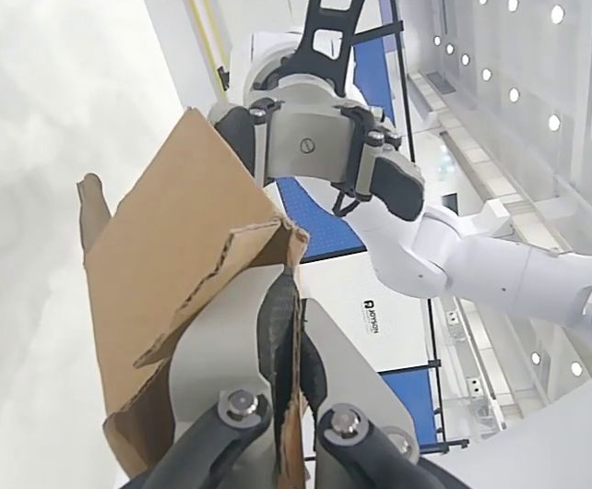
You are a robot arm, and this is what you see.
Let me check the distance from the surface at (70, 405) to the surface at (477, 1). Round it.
780 centimetres
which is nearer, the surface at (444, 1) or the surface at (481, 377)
the surface at (481, 377)
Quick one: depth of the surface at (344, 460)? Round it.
8 centimetres
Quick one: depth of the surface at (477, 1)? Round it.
666 centimetres
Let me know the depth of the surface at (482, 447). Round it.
41 centimetres
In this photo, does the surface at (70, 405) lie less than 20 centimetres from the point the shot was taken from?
no
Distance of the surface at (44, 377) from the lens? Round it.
29 centimetres
